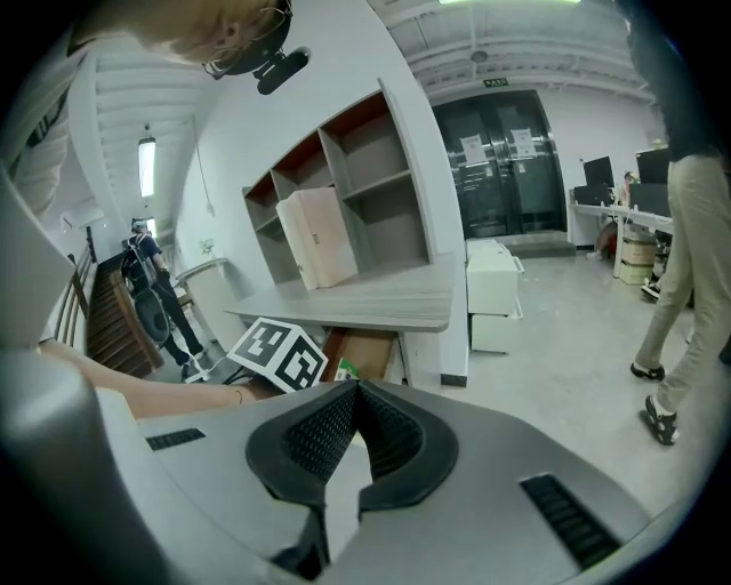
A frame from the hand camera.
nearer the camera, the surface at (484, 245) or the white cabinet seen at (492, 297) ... the white cabinet seen at (492, 297)
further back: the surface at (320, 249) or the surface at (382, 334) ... the surface at (320, 249)
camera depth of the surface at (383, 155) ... 52.3 cm
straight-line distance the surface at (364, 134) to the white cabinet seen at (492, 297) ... 94.2 cm
